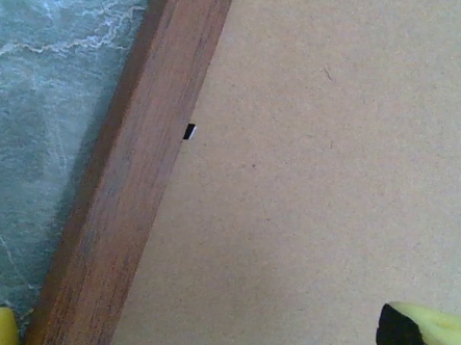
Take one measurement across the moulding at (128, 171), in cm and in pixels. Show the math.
Actual span ≈ 1.9 cm
Opposite edges: (92, 158), (164, 184)
Span in pixels = √((164 − 92)² + (184 − 158)²) = 77 px
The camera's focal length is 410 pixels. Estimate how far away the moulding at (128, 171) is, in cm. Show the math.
Depth = focal length × actual span ÷ span in pixels = 410 × 1.9 ÷ 77 = 10.1 cm
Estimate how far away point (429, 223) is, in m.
0.17
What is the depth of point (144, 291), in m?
0.11
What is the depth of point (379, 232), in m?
0.15
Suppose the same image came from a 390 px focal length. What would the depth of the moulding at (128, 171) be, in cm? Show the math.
Depth = focal length × actual span ÷ span in pixels = 390 × 1.9 ÷ 77 = 9.6 cm
